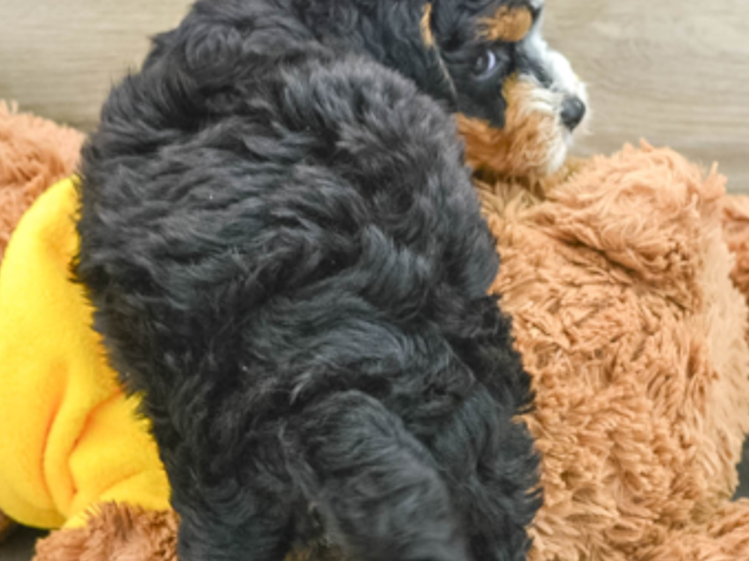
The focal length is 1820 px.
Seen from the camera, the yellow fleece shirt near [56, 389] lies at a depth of 669 millimetres.
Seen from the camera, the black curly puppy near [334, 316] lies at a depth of 540 millimetres.
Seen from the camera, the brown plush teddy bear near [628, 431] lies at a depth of 656 millimetres.
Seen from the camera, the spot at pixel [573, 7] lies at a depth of 753 millimetres.
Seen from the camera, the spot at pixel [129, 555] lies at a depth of 651 millimetres.
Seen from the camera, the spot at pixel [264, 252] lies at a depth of 547 millimetres.
